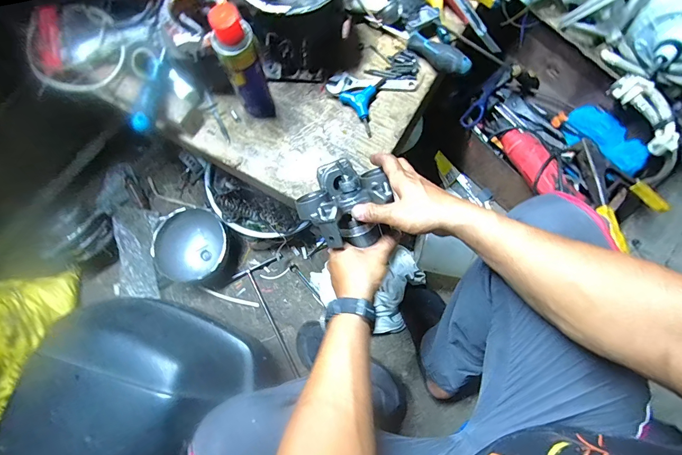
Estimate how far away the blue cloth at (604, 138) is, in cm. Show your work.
Edge pixels: (567, 117), (648, 159)
Real size parallel to the image plane ≈ 19.3 cm
Apparent size = sqrt((648 - 567)^2 + (159 - 117)^2) = 91 px
Focal length ≈ 340 px
Distance = focal length * real size / apparent size = 340 * 19.3 / 91 = 72.1 cm
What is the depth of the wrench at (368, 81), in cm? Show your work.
Edge pixels: (325, 85), (417, 80)
Real size parallel to the image plane ≈ 15.3 cm
Apparent size = sqrt((417 - 325)^2 + (85 - 80)^2) = 92 px
Distance = focal length * real size / apparent size = 340 * 15.3 / 92 = 56.5 cm
